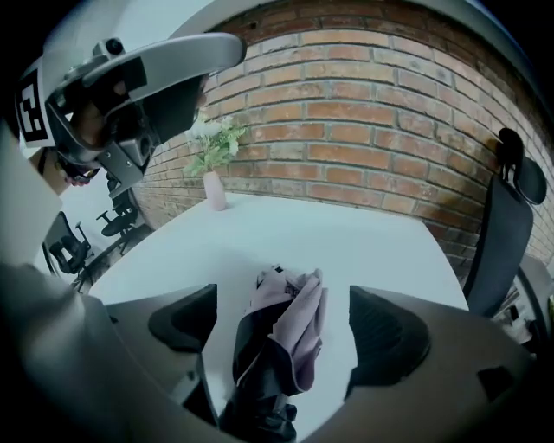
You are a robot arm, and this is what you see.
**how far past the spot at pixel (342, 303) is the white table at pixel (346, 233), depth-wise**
0.125 meters

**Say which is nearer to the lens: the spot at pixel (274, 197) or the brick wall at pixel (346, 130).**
The brick wall at pixel (346, 130)

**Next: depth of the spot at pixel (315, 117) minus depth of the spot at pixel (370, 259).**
0.066 meters

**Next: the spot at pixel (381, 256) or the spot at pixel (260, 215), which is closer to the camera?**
The spot at pixel (381, 256)

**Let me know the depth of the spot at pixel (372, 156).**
0.283 meters

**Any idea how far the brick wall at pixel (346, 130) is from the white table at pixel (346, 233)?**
0.265 meters

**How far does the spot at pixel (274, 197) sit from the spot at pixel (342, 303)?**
0.375 meters

